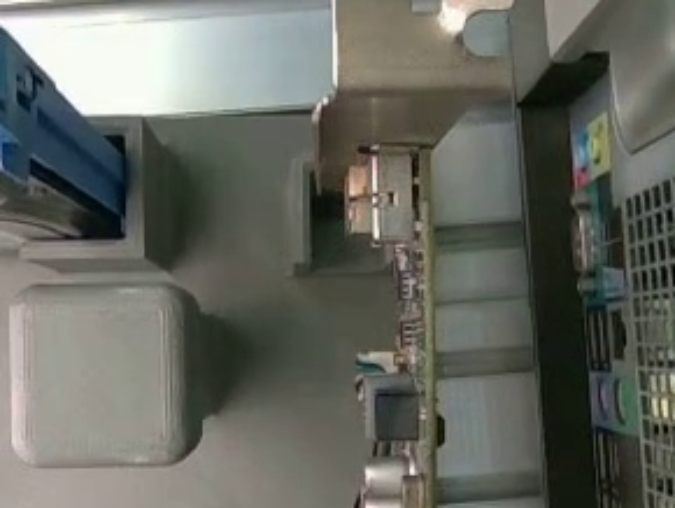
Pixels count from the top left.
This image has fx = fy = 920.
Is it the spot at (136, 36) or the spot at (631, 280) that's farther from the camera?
The spot at (136, 36).

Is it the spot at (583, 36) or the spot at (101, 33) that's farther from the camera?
The spot at (101, 33).

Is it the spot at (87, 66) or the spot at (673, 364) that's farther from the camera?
The spot at (87, 66).

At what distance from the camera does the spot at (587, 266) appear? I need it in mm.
266 millimeters.

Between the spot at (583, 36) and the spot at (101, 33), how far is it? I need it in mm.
153 millimeters.

